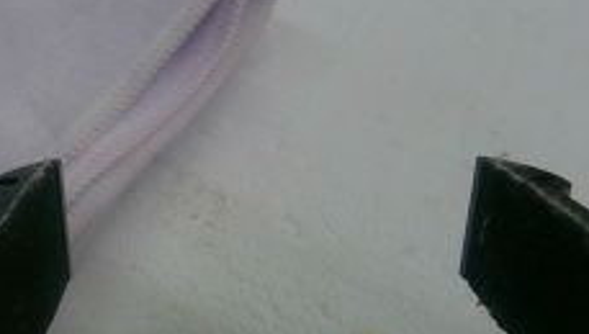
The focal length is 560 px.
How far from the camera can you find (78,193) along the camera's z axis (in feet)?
0.443

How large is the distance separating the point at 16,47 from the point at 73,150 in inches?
2.06

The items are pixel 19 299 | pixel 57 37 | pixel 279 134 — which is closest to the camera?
pixel 19 299

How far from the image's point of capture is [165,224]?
16.1 cm

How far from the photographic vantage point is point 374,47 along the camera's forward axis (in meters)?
0.229

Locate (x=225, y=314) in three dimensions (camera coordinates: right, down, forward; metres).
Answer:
(-0.019, 0.039, 0.147)

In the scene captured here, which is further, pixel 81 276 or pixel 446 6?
pixel 446 6

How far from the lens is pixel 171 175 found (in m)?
0.173

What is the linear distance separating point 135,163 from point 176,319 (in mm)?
47

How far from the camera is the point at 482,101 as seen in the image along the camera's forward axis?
0.711ft

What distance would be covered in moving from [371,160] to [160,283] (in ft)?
0.266

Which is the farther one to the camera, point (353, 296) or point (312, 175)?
point (312, 175)

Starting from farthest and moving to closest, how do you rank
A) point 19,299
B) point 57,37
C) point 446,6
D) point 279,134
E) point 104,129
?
point 446,6, point 279,134, point 57,37, point 104,129, point 19,299

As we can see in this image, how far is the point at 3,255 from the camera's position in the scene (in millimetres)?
72

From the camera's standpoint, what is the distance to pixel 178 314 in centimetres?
14.4

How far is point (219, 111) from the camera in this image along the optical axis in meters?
0.194

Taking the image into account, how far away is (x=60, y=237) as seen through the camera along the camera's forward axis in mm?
94

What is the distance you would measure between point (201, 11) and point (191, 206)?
0.190 ft

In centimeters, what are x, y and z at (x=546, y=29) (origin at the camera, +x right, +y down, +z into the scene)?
(10.4, -5.8, 25.3)

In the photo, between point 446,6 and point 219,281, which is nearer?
point 219,281

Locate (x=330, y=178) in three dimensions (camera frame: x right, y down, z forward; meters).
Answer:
(0.011, 0.004, 0.182)

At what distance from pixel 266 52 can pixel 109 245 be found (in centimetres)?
10.1

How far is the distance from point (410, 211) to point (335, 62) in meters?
0.070
